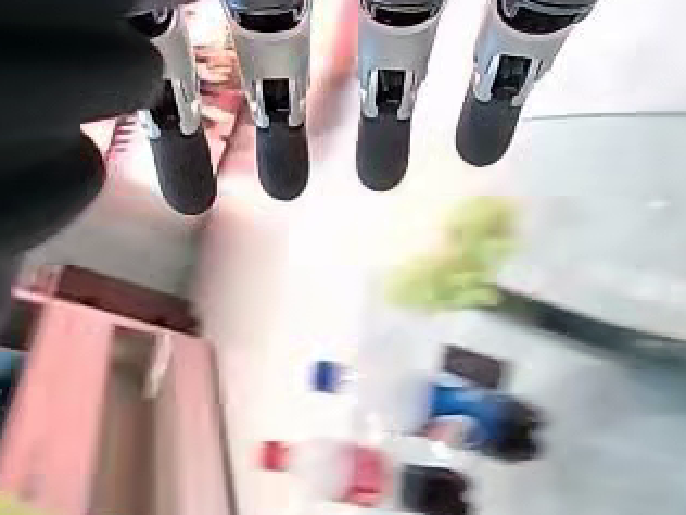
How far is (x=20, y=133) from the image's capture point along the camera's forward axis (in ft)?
0.181

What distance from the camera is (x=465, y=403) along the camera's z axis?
0.581m

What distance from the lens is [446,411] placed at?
577mm

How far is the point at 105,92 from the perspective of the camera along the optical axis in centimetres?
6.2

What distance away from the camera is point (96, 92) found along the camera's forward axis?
6.1cm

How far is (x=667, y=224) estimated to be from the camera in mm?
584

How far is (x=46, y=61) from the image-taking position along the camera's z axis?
5.5 cm

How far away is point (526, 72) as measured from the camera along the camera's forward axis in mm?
158
